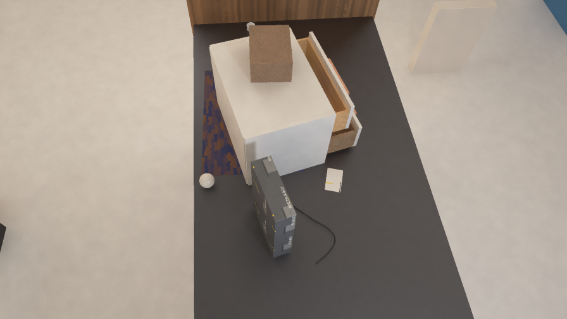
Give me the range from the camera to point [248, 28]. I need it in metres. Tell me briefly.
Roughly 1.43 m.
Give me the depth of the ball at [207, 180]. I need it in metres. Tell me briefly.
Depth: 1.32 m.
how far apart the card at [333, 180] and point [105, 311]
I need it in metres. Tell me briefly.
I get 1.36 m.
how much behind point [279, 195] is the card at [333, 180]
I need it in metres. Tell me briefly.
Close to 0.35 m.
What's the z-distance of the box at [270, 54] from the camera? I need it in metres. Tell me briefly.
1.19 m.
